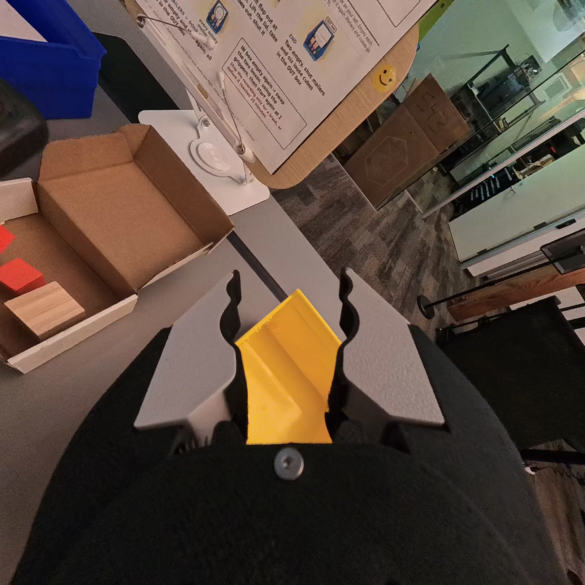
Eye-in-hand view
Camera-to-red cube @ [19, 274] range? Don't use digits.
nine inches
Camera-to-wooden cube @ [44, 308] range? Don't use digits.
nine inches
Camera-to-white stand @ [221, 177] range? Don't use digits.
nineteen inches
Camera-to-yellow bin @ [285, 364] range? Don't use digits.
sixteen inches
